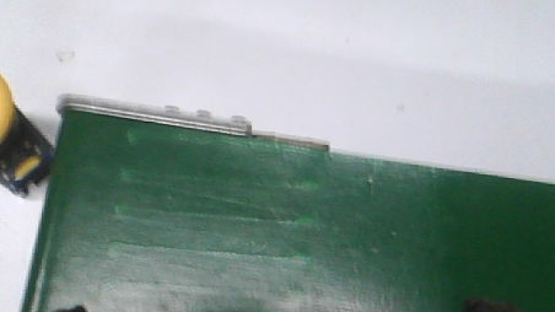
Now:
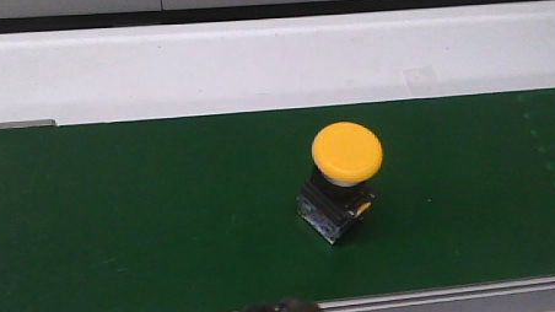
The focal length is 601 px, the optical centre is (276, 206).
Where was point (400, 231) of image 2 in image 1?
out of view
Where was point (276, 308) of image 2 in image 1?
on the gripper
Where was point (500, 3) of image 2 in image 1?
out of view
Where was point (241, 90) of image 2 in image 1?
[517, 69]
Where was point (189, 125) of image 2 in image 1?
[464, 185]
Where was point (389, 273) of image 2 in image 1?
out of view
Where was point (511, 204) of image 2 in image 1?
out of view
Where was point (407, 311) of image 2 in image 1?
out of view
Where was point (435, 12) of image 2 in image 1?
out of view
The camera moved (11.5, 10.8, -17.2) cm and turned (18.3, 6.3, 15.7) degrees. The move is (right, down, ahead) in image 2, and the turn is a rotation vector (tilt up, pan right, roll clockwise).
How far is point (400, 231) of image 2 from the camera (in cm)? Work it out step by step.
In image 1: out of view, so can't triangulate
Depth by eye ≈ 38.3 cm
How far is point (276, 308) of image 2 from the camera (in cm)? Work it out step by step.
In image 1: it moves with the camera, so can't triangulate
Depth by eye ≈ 11.7 cm
